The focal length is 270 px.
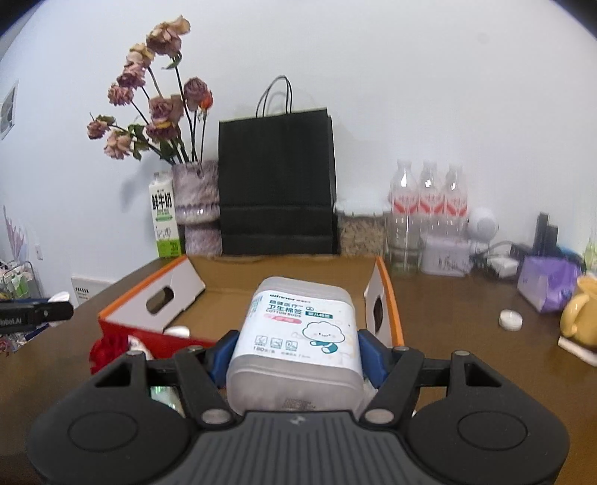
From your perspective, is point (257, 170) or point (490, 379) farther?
point (257, 170)

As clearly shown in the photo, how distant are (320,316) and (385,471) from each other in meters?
0.095

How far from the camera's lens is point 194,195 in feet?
1.947

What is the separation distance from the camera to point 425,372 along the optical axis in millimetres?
87

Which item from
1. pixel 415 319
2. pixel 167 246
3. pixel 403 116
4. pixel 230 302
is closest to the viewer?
pixel 415 319

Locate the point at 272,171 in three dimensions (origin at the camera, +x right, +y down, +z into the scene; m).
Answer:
(-0.056, -0.204, 0.551)

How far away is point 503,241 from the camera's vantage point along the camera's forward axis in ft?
1.882

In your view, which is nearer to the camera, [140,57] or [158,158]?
[140,57]

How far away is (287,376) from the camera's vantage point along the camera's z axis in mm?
98

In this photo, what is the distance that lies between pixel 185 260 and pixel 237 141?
28.4 cm

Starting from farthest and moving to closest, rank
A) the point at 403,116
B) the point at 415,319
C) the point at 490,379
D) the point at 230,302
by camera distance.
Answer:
the point at 403,116 → the point at 230,302 → the point at 415,319 → the point at 490,379

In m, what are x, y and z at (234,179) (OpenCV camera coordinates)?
(-0.142, -0.197, 0.575)

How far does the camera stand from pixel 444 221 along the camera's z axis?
21.74 inches

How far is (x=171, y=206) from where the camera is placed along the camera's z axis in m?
0.654

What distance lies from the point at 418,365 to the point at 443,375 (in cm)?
1.4

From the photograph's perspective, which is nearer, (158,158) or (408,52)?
(408,52)

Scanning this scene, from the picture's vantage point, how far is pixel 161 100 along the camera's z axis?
433mm

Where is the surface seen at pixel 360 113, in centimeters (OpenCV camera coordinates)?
(14.3, -36.0, 55.9)

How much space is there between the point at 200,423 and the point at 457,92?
736mm

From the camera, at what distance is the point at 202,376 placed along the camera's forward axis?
0.254ft

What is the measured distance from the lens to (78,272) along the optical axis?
3.287 ft

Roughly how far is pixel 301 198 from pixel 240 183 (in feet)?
0.458

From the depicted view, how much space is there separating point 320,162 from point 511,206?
498mm
